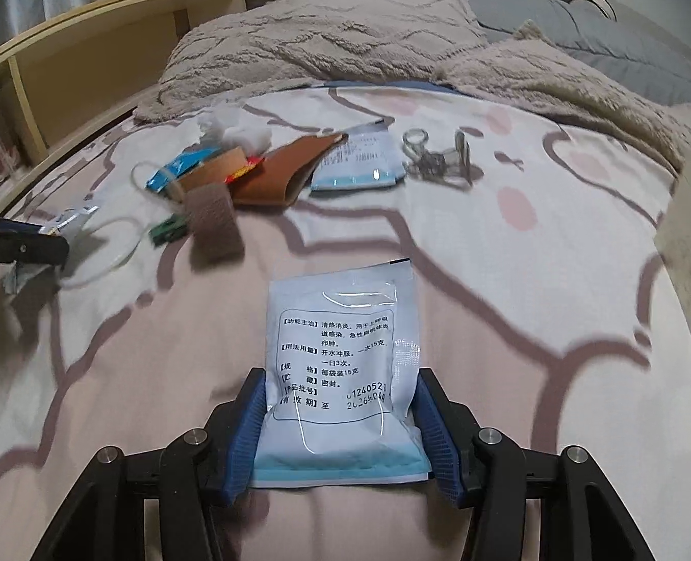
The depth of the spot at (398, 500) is 0.081m.
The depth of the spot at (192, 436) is 0.068m.
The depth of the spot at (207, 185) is 0.158m.
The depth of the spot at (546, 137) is 0.252m.
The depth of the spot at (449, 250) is 0.158m.
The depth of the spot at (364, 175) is 0.209m.
